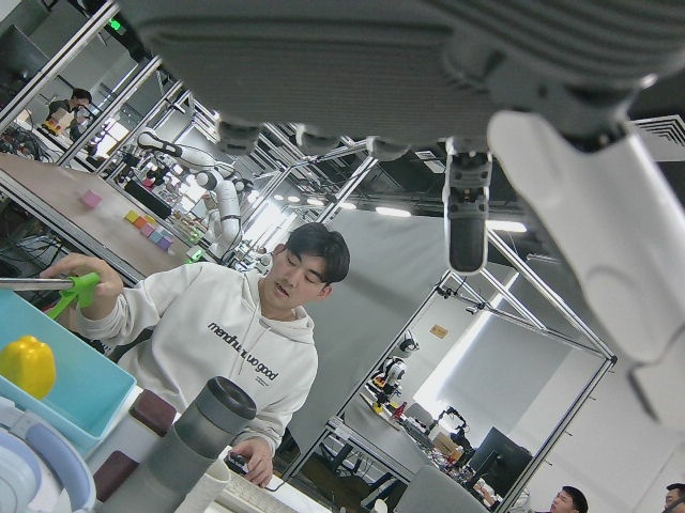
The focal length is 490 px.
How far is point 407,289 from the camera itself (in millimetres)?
2547

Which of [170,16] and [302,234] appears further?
[302,234]

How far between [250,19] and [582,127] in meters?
0.052

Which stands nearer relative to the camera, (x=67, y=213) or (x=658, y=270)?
(x=658, y=270)

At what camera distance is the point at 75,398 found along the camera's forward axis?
74.7 centimetres

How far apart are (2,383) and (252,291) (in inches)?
30.94

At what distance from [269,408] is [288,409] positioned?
5.3cm

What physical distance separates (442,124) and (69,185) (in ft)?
9.687

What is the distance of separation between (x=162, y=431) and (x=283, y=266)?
0.642m

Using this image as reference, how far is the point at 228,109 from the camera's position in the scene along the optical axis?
0.319 feet

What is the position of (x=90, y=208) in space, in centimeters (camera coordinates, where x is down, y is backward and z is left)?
(-22.7, -246.0, 126.3)

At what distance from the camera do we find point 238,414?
0.609m

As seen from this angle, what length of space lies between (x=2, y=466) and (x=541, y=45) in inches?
18.56

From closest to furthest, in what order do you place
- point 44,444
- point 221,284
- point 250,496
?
point 44,444 < point 250,496 < point 221,284

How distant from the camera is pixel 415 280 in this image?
100.10 inches

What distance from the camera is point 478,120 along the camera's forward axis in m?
0.092

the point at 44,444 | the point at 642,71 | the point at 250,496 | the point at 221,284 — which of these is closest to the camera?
the point at 642,71

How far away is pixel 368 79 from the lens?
0.084 metres

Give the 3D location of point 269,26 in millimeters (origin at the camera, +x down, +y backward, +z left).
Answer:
(-35, -76, 12)

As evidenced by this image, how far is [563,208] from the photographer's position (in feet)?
0.257

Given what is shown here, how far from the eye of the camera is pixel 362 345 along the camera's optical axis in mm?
2533

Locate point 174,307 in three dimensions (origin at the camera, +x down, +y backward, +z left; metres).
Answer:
(0.132, -1.234, 0.422)

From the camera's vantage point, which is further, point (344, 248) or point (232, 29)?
point (344, 248)
